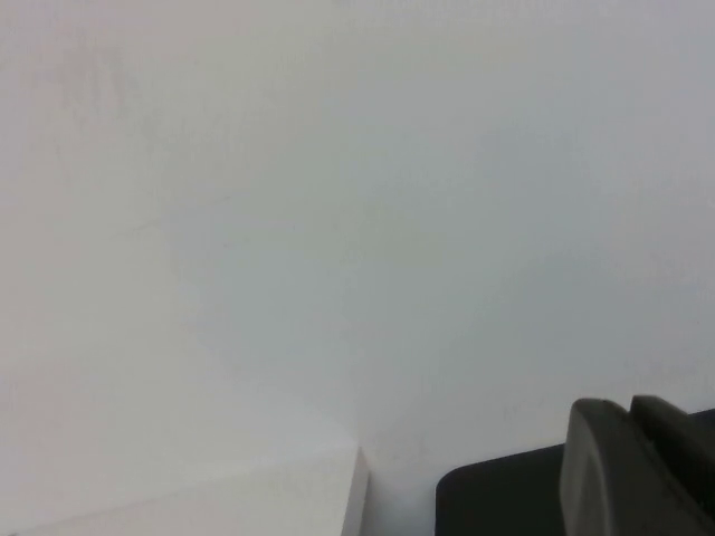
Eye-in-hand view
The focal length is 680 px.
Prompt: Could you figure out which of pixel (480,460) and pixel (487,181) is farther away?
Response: Pixel (480,460)

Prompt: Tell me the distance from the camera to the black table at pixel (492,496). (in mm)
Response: About 712 mm

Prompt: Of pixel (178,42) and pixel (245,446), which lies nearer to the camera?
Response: Pixel (178,42)

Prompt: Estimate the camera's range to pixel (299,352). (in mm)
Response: About 735 mm

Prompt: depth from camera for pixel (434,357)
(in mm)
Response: About 724 mm

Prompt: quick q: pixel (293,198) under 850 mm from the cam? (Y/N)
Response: Y

